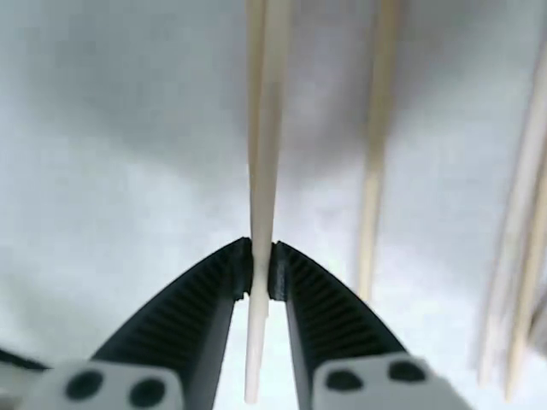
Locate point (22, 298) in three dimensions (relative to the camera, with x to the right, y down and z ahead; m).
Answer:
(-0.128, 0.052, 0.202)

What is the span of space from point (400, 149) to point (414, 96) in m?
0.02

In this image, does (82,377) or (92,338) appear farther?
(92,338)

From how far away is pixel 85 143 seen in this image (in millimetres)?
144

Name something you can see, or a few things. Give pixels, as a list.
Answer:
- slim wooden stick (262, 153)

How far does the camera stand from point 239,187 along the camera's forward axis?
0.485 ft

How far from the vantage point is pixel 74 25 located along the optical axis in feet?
0.39

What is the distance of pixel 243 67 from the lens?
0.400 feet

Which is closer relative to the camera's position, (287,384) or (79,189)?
(79,189)

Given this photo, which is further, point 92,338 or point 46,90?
point 92,338

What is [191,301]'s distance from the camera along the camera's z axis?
0.10 metres

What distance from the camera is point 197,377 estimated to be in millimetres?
83

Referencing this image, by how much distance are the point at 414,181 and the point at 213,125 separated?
0.245 feet

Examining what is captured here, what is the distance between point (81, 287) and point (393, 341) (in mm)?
158

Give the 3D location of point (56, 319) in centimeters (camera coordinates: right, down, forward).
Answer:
(-11.4, 6.4, 20.9)

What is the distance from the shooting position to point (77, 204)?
16.1 centimetres

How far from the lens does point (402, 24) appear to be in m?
0.11

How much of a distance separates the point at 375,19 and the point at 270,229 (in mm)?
72
